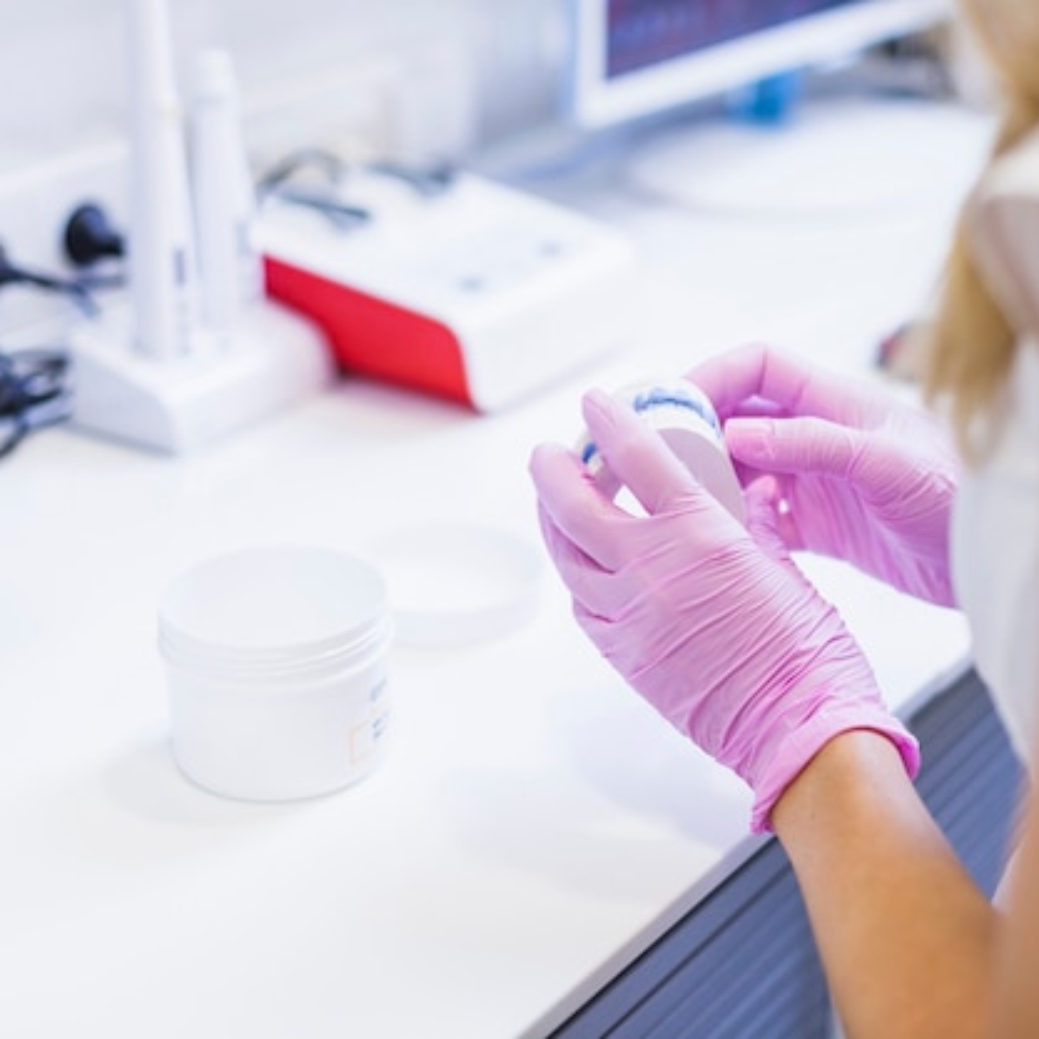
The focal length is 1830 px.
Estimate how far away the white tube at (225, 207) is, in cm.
123.7
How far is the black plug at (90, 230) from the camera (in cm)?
133.8
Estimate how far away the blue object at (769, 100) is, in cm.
187.7
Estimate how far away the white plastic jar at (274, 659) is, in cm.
87.9
